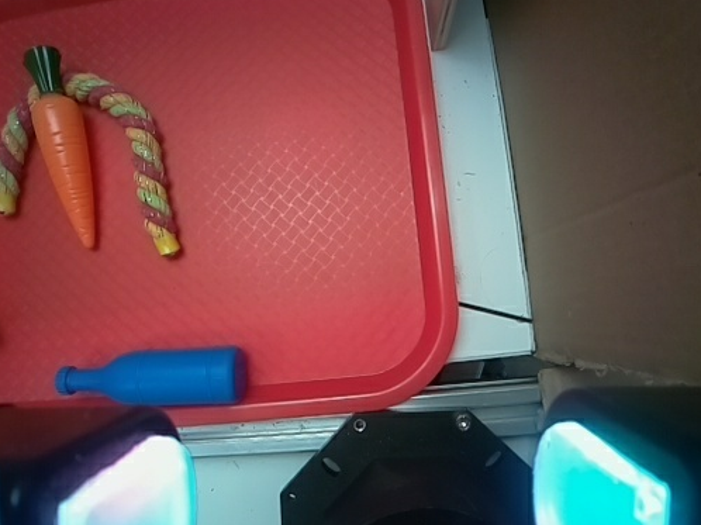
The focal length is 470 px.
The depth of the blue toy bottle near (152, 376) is 25.2cm.
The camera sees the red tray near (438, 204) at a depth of 27.8cm.
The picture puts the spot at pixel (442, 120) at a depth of 29.4cm.
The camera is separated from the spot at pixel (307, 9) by 30.0cm.
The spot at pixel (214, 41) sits 29.9cm from the camera.
